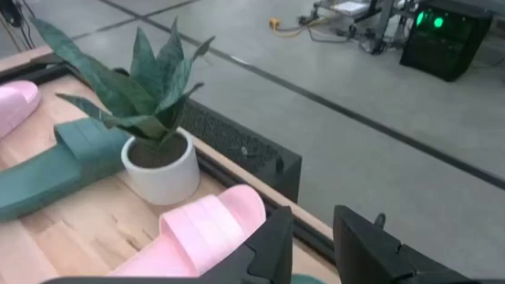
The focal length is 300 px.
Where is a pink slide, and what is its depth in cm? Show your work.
Position in the image: (205, 228)
Opposite edges: (110, 273), (265, 211)
Size in the image = sqrt((265 - 110)^2 + (273 - 211)^2) = 167 px
Actual size ≈ 19.5 cm
Distance from the camera = focal length * actual size / size in the image = 300 * 19.5 / 167 = 35.0 cm
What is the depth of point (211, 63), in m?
2.38
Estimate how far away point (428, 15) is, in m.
2.17
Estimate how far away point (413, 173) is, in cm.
162.1
